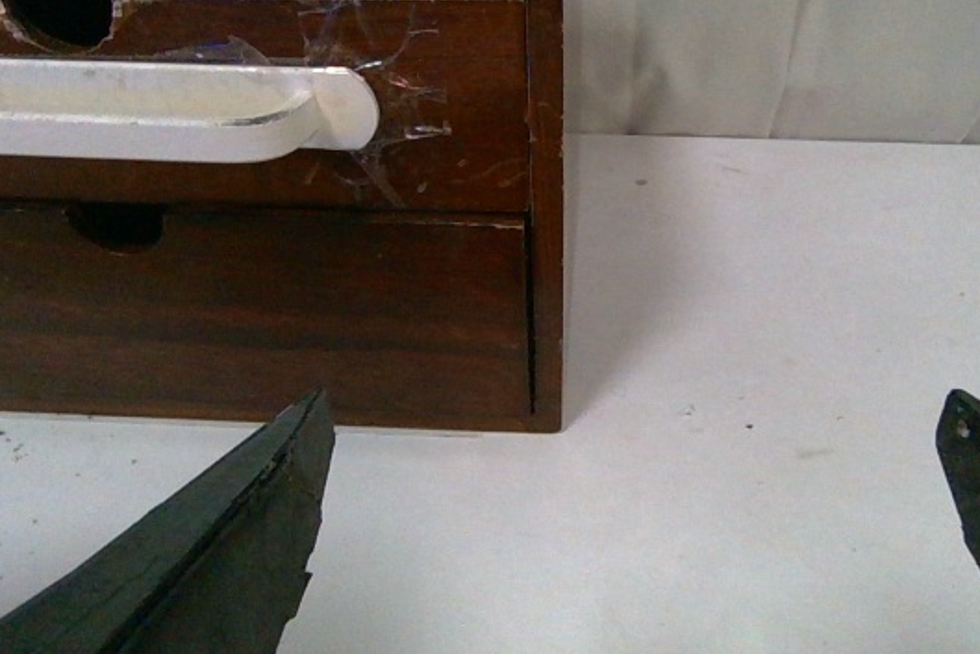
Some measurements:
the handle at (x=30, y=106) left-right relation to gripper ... left
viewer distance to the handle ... 24.5 cm
